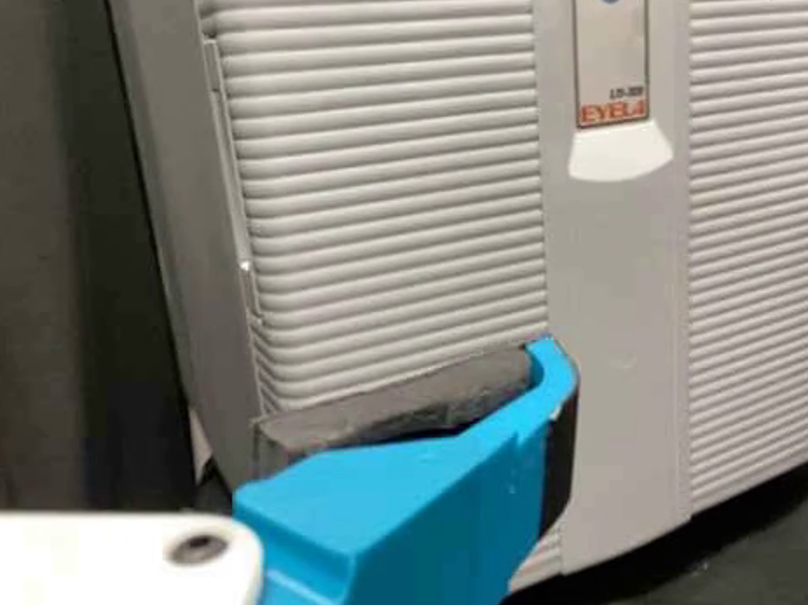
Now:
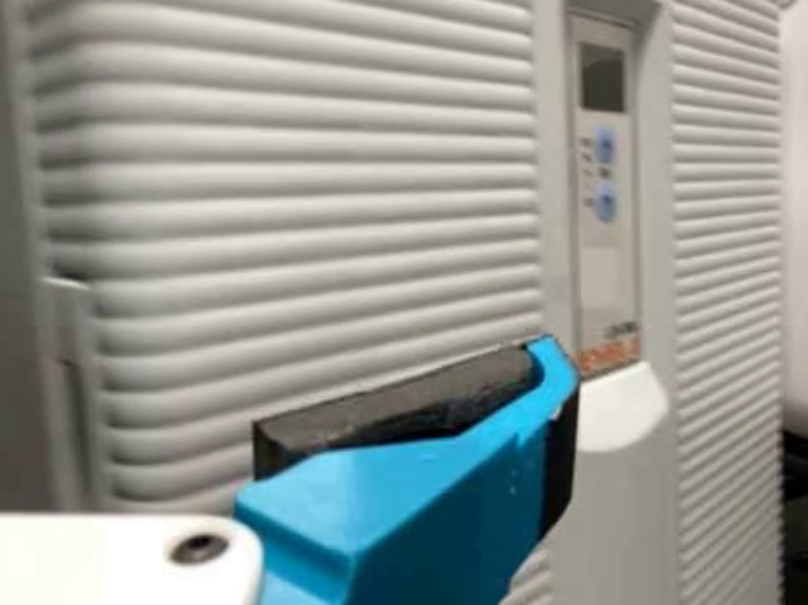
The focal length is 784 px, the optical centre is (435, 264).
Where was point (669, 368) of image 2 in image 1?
[678, 127]
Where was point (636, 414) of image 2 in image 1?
[637, 159]
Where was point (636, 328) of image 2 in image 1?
[642, 92]
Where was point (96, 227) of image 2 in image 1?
[216, 4]
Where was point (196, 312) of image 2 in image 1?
[273, 54]
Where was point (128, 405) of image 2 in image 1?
[240, 107]
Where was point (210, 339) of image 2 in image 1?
[282, 70]
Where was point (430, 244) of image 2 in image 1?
[436, 16]
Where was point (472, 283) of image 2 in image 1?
[473, 45]
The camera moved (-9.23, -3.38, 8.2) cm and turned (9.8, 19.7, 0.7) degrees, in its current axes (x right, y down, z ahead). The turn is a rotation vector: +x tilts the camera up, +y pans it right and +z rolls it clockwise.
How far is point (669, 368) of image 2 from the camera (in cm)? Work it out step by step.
Match in image 1: (678, 127)
Lens distortion: small
With the camera's turn undone = (678, 127) rotated by (-9.8, -19.7, -0.7) degrees = (398, 266)
Disparity in x = 398 - 669 = -271 px
Pixels from centre = 398 - 435 = -37 px
Depth = (focal length * move right - pixels from centre * move ahead) / disparity = (784 * (-9.23) - (-37) * 8.2) / (-271) = (-7236.32 - (-303.4)) / (-271) = -6932.92 / (-271) = 25.6 cm
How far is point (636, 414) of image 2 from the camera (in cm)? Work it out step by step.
Match in image 1: (637, 159)
Lens distortion: small
With the camera's turn undone = (637, 159) rotated by (-9.8, -19.7, -0.7) degrees = (361, 295)
Disparity in x = 361 - 636 = -275 px
Pixels from centre = 361 - 435 = -74 px
Depth = (focal length * move right - pixels from centre * move ahead) / disparity = (784 * (-9.23) - (-74) * 8.2) / (-275) = (-7236.32 - (-606.8)) / (-275) = -6629.52 / (-275) = 24.1 cm
